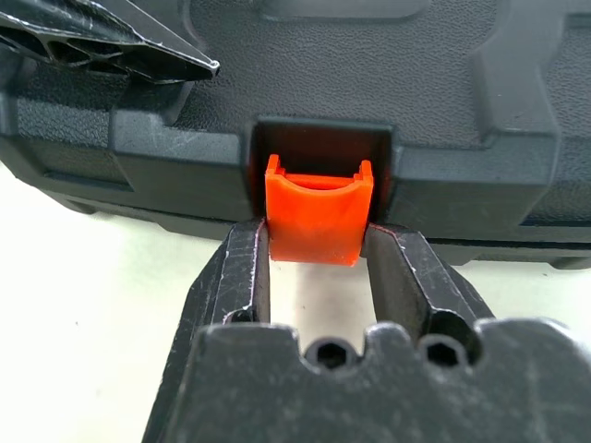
Give the depth of pixel <572, 311> relative to the camera.
[1] 128 millimeters
[2] 29 millimeters
[3] 61 millimeters
1

Report the depth value at pixel <97, 29>.
[1] 54 millimeters
[2] 89 millimeters
2

Is pixel <96, 243> in excess of 110 millimeters from the lens?
[1] Yes
[2] No
1

